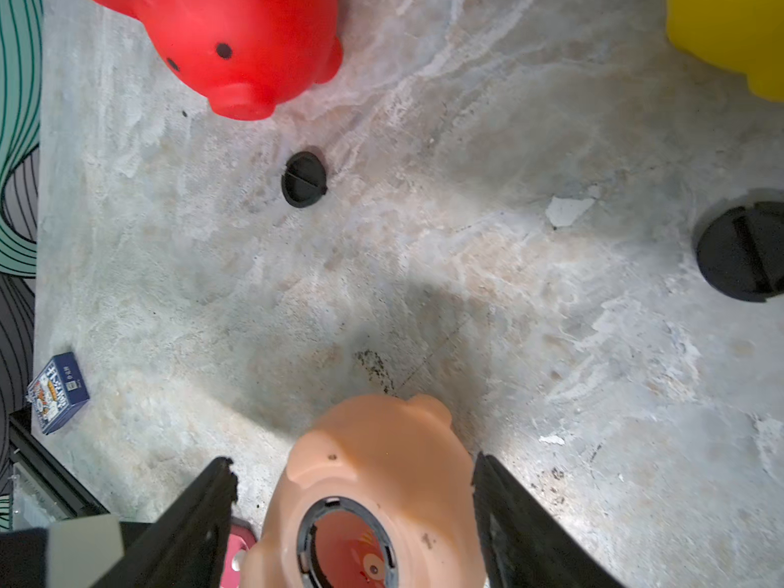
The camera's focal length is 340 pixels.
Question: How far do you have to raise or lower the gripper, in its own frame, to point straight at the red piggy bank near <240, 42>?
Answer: up 111 millimetres

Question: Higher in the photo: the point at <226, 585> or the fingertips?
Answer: the fingertips

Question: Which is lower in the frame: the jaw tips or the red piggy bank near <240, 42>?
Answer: the jaw tips

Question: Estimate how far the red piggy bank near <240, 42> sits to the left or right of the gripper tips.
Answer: left 52 millimetres

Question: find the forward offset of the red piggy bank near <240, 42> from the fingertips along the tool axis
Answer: approximately 131 millimetres

